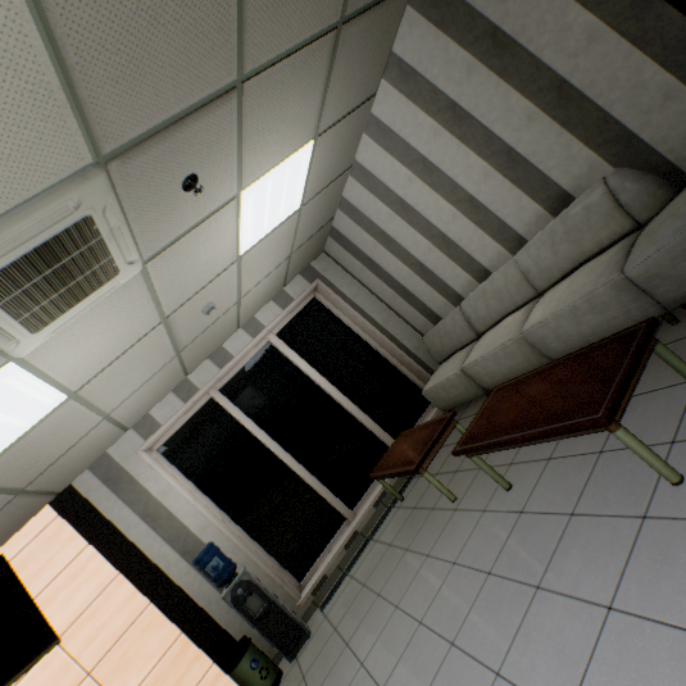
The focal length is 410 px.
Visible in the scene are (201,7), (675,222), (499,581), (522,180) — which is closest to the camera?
(201,7)

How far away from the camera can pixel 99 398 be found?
3.95 metres

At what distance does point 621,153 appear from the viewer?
3.30m

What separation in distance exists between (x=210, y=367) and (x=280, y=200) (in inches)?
109

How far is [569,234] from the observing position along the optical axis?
3.84m

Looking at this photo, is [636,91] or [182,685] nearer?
[636,91]

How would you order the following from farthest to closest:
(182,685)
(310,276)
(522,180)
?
1. (310,276)
2. (182,685)
3. (522,180)

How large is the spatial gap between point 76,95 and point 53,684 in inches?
223

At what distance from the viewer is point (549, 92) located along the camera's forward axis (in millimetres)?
3320

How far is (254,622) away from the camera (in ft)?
14.8

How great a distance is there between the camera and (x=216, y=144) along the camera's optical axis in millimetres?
2740

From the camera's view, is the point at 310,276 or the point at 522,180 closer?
the point at 522,180

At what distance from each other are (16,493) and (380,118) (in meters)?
5.32

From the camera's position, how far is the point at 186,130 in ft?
7.98

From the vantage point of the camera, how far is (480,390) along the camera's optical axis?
17.2ft

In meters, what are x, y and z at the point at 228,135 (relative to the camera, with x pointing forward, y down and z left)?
(2.78, -1.40, 0.77)

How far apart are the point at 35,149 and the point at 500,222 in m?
4.03

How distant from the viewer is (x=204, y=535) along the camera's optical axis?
509cm

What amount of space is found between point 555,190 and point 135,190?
3514mm

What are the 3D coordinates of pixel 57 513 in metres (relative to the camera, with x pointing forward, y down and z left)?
(4.81, 2.03, 3.40)

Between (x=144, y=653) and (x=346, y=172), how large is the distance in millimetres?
6101

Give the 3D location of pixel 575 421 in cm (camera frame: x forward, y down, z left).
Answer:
(224, 43, -126)

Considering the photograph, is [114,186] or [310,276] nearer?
[114,186]
